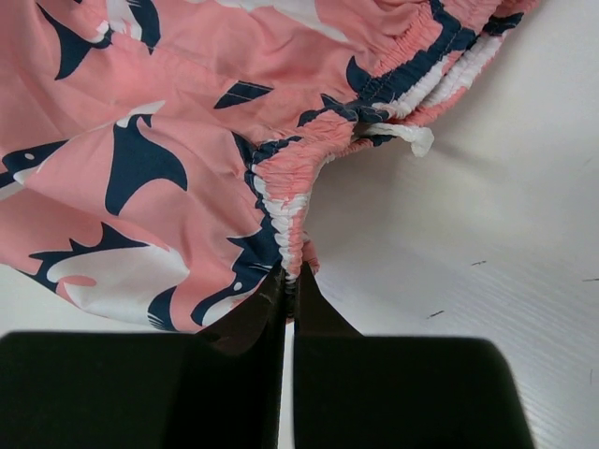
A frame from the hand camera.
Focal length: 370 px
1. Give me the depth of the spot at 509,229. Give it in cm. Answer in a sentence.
The depth of the spot at 509,229 is 18.3 cm.
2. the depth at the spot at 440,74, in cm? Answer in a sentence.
The depth of the spot at 440,74 is 16.2 cm.
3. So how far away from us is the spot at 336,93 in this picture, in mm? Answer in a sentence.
In camera coordinates, the spot at 336,93 has a depth of 189 mm.
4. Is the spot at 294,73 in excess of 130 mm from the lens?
Yep.
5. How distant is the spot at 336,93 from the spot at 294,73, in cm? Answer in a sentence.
The actual distance between the spot at 294,73 and the spot at 336,93 is close to 2.5 cm.
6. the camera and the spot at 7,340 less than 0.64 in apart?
Nope.
